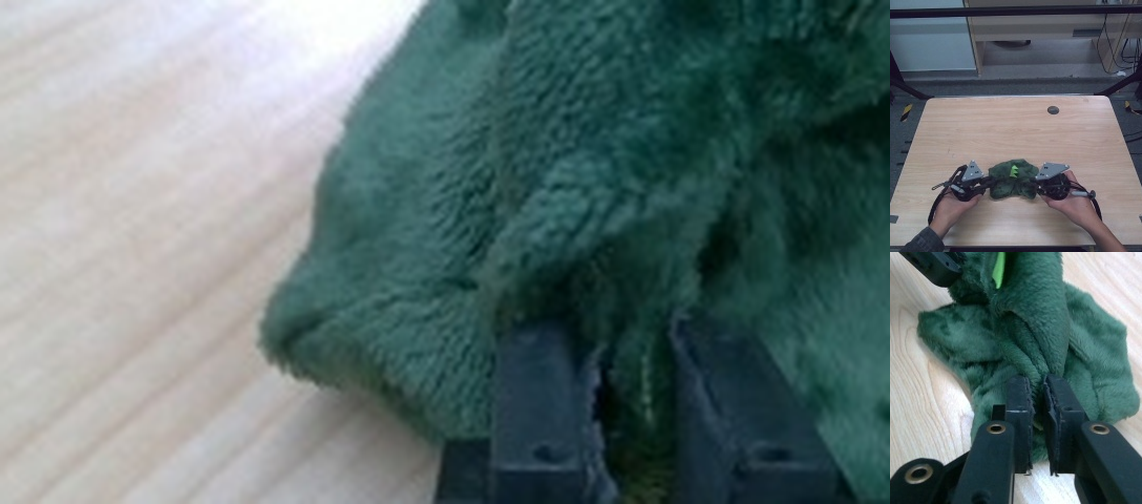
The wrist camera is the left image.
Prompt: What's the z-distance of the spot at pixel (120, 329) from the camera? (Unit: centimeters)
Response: In this image, the depth of the spot at pixel (120, 329) is roughly 17.5 centimeters.

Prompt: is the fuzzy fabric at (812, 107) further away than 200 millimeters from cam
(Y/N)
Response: N

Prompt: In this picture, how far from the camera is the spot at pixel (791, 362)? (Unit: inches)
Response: From the lens, the spot at pixel (791, 362) is about 4.4 inches away.

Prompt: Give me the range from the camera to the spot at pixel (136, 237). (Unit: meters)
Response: The spot at pixel (136, 237) has a depth from the camera of 0.188 meters.

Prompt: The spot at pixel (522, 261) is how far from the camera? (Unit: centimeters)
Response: The depth of the spot at pixel (522, 261) is 9.6 centimeters.

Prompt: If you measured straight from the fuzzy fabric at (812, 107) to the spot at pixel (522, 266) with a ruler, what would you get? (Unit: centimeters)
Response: As the crow flies, the fuzzy fabric at (812, 107) to the spot at pixel (522, 266) is 4.1 centimeters.

